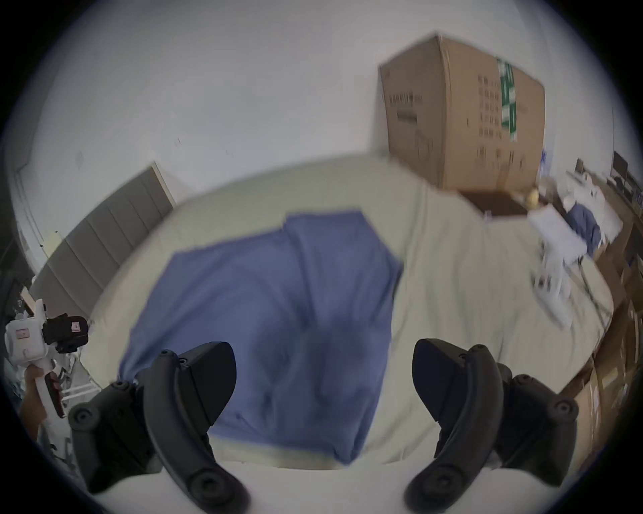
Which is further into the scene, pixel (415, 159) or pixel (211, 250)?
pixel (415, 159)
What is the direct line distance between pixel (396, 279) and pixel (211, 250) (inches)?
around 19.3 in
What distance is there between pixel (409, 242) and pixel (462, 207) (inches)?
around 9.7 in
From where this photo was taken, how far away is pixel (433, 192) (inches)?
around 20.2 in
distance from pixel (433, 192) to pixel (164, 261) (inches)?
around 36.8 in
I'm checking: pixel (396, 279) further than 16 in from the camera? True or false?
false
